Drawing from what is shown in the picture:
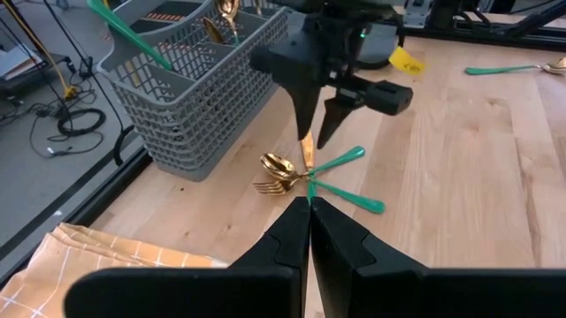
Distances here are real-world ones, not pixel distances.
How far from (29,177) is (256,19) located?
188.0 centimetres

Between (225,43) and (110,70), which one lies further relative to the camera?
(225,43)

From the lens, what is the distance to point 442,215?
33.9 cm

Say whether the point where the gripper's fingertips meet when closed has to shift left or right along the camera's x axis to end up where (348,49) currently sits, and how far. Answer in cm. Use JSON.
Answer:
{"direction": "right", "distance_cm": 5.1}

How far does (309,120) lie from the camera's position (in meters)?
0.351

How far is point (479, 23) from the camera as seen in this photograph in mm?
629

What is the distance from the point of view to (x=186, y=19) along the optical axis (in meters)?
0.422

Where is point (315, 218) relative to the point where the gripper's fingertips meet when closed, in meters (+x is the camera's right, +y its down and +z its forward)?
(0.000, 0.000, -0.015)

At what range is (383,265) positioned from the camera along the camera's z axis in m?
0.058

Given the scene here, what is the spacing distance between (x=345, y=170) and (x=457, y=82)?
0.305 metres

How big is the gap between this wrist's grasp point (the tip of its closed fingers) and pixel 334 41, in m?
0.208

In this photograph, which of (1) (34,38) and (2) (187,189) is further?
(1) (34,38)

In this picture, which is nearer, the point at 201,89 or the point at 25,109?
the point at 201,89

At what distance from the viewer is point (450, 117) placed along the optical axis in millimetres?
455

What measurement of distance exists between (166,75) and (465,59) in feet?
1.835

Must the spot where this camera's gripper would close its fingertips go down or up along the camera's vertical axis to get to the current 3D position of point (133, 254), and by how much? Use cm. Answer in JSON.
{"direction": "down", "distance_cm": 8.3}

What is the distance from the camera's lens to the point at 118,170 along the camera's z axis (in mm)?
409

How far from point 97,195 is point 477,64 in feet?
2.265

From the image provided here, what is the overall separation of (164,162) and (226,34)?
0.251 metres

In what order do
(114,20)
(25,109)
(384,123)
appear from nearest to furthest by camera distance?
(114,20) → (384,123) → (25,109)

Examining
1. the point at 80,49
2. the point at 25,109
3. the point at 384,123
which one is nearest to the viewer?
the point at 384,123

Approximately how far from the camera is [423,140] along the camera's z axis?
1.392 ft

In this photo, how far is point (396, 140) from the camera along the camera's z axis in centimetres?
43.0

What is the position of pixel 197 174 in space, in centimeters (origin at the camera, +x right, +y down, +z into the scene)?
(-12.0, 1.7, 39.3)

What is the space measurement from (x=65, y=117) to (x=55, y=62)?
74.4cm

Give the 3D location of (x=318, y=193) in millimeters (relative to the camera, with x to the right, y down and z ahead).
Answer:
(43, 41, 372)

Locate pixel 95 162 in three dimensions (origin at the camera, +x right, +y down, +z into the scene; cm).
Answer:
(-113.9, 0.1, 169.7)
